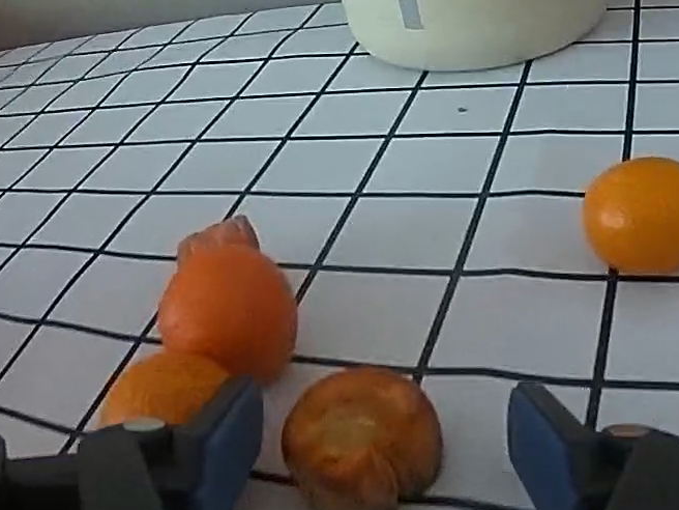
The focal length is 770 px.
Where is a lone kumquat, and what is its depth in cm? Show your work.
Position in the image: (647, 214)
Edge pixels: (648, 157), (648, 276)
Apparent size = 276 - 157 = 119 px
True size: about 3.2 cm
Depth = focal length * true size / apparent size = 770 * 3.2 / 119 = 20.7 cm
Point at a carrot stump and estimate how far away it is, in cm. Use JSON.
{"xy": [364, 442], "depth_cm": 15.9}
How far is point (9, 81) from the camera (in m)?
0.495
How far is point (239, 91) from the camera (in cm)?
37.6
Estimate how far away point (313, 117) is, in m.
0.336
